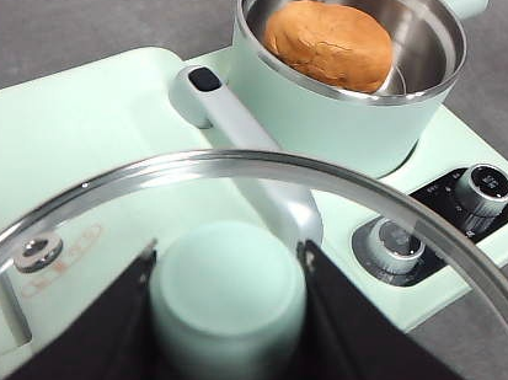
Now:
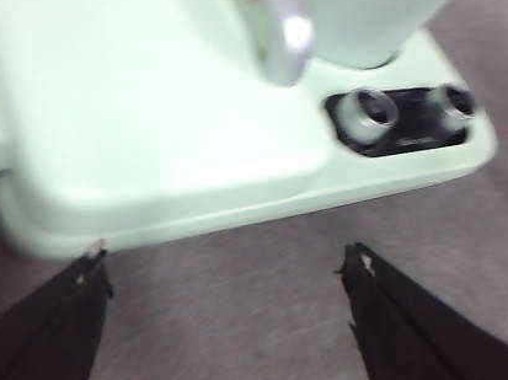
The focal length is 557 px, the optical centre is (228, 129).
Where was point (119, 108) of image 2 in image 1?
hidden
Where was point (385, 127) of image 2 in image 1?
[421, 249]
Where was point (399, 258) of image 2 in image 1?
[479, 355]
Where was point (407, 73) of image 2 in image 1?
[432, 162]
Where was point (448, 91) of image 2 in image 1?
[480, 176]
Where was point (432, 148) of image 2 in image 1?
[478, 240]
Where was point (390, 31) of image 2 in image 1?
[399, 141]
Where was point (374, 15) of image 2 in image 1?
[378, 137]
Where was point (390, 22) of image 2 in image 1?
[396, 136]
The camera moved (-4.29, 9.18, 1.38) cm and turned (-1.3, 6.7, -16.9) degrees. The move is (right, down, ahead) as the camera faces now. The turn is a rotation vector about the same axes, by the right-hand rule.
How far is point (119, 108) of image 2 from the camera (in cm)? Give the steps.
Match in image 1: hidden, so can't triangulate
Depth ≈ 25.5 cm
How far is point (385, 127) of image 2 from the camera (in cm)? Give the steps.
Match in image 1: (421, 249)
Lens distortion: small
Without the rotation = (421, 249) rotated by (1.3, -6.7, 16.9) degrees = (311, 273)
Shift in y = 273 - 127 = 146 px
Pixels from centre = 273 - 129 = 144 px
Depth = (focal length * move down - pixels from centre * move ahead) / shift = (557 * 9.18 - 144 * 1.38) / 146 = (5113.26 - 198.72) / 146 = 4914.54 / 146 = 33.7 cm
